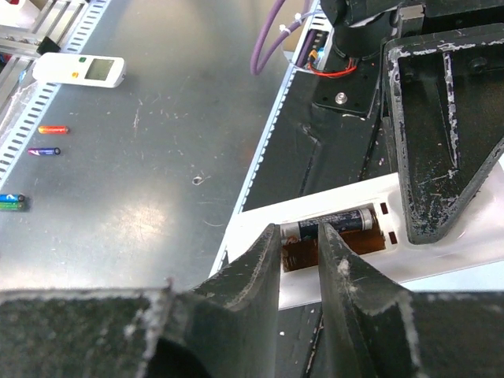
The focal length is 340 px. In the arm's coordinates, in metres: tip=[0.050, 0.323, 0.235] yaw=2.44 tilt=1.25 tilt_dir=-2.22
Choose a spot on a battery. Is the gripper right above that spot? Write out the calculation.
Battery: at (357, 220)
Spot straight below the gripper: (300, 229)
Offset right in the picture ≈ 0.025 m
Offset up in the picture ≈ 0.004 m
Picture right, in the arm's axes = (cos(yaw), sin(yaw)) = (cos(2.44), sin(2.44)) = (-0.764, 0.645)
Picture up, in the arm's axes = (-sin(yaw), cos(yaw)) = (-0.645, -0.764)
Move = offset right × picture right + offset up × picture up = 0.025 × (-0.764, 0.645) + 0.004 × (-0.645, -0.764) = (-0.022, 0.013) m
New position = tip + move = (0.050, 0.323) + (-0.022, 0.013) = (0.028, 0.336) m
Distance to move = √((-0.022)² + 0.013²) = 0.026 m
Lined up (within 0.02 m)? 0.026 ≥ 0.02, so no
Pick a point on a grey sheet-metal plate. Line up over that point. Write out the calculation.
Grey sheet-metal plate: at (120, 227)
Spot straight below the gripper: (300, 229)
Offset right in the picture ≈ -0.253 m
Offset up in the picture ≈ 0.067 m
Picture right, in the arm's axes = (cos(yaw), sin(yaw)) = (cos(2.44), sin(2.44)) = (-0.764, 0.645)
Picture up, in the arm's axes = (-sin(yaw), cos(yaw)) = (-0.645, -0.764)
Move = offset right × picture right + offset up × picture up = -0.253 × (-0.764, 0.645) + 0.067 × (-0.645, -0.764) = (0.150, -0.214) m
New position = tip + move = (0.050, 0.323) + (0.150, -0.214) = (0.200, 0.109) m
Distance to move = √(0.150² + (-0.214)²) = 0.261 m
Lined up to begin with (within 0.02 m)? 0.261 ≥ 0.02, so no
